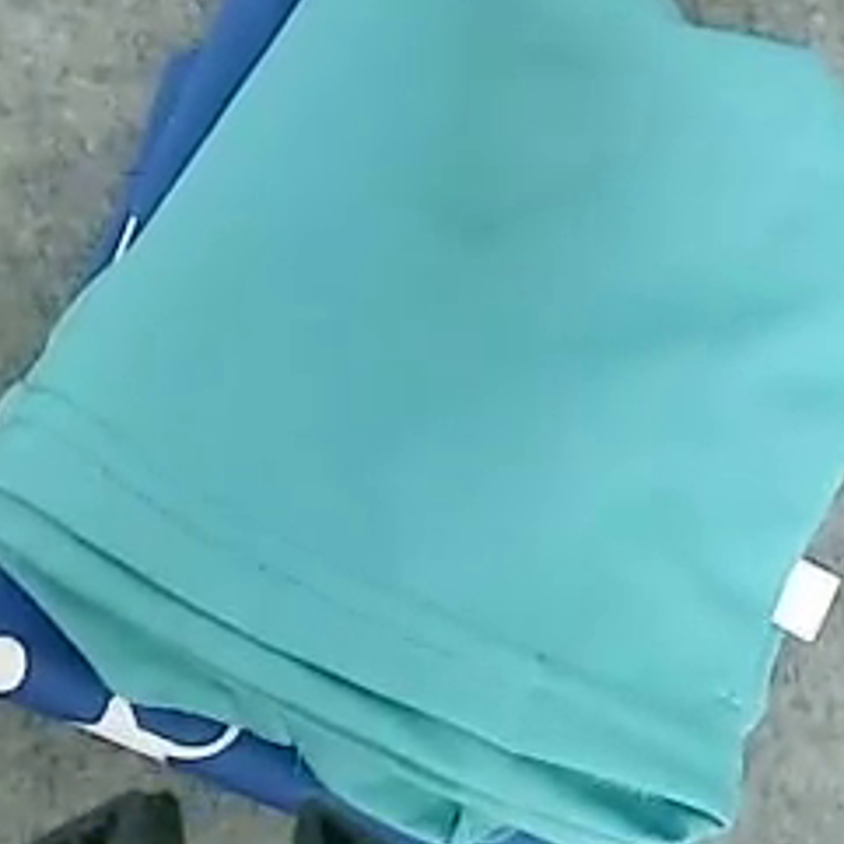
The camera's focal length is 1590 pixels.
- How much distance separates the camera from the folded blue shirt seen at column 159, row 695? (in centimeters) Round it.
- Roughly 27 centimeters.
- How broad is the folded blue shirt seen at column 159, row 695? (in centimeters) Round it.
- My estimate is 13 centimeters.
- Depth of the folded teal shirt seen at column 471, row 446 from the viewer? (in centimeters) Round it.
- Roughly 28 centimeters.
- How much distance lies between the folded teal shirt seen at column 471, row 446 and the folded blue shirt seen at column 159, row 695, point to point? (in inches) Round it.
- I'd say 3 inches.
